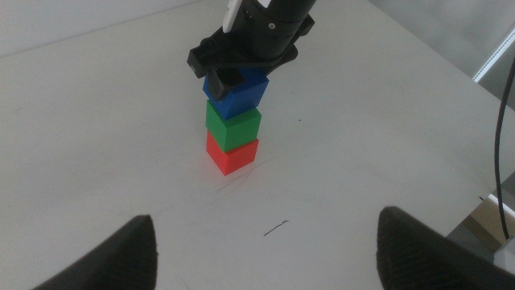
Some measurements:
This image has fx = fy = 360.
Horizontally, the green cube at (233, 131) is offset from the gripper to the left.
